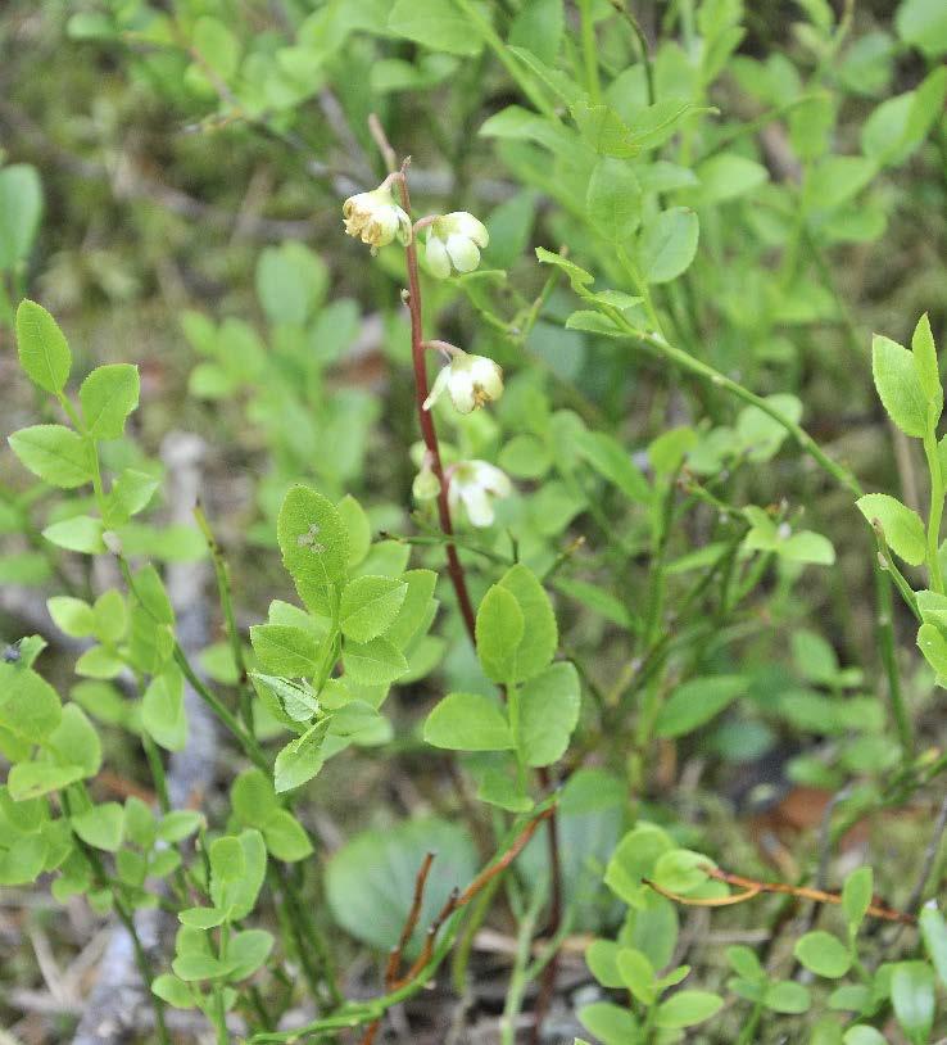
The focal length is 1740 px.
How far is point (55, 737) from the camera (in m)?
0.402
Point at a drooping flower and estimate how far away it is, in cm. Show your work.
Pixel: (467, 381)
Edges: (425, 399), (502, 372)
Apparent size = sqrt((502 - 425)**2 + (399 - 372)**2) = 82 px
Physical size ~ 1.8 cm
Depth = focal length * physical size / apparent size = 1740 * 1.8 / 82 = 38.2 cm
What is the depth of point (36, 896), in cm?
53.8
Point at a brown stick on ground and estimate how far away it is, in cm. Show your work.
Pixel: (773, 886)
Edges: (644, 881), (916, 919)
Apparent size = sqrt((916 - 644)**2 + (919 - 881)**2) = 275 px
Physical size ~ 6.5 cm
Depth = focal length * physical size / apparent size = 1740 * 6.5 / 275 = 41.1 cm
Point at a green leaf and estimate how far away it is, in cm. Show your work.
Pixel: (393, 877)
Edges: (334, 918), (469, 833)
Apparent size = sqrt((469 - 334)**2 + (918 - 833)**2) = 160 px
Physical size ~ 4.7 cm
Depth = focal length * physical size / apparent size = 1740 * 4.7 / 160 = 51.1 cm
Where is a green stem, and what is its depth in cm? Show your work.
Pixel: (227, 615)
Edges: (199, 505), (253, 733)
Apparent size = sqrt((253 - 199)**2 + (733 - 505)**2) = 234 px
Physical size ~ 5.4 cm
Depth = focal length * physical size / apparent size = 1740 * 5.4 / 234 = 40.2 cm
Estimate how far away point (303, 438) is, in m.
0.538
